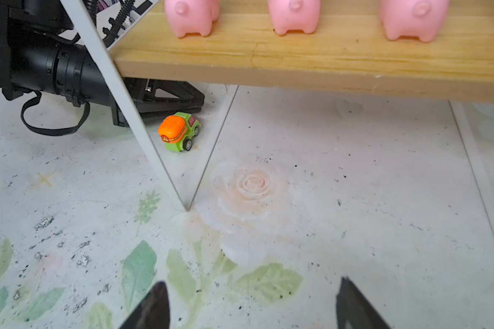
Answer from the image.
Relative to the gripper, is the orange-and-green car at (180,127) on the left?
A. No
B. Yes
B
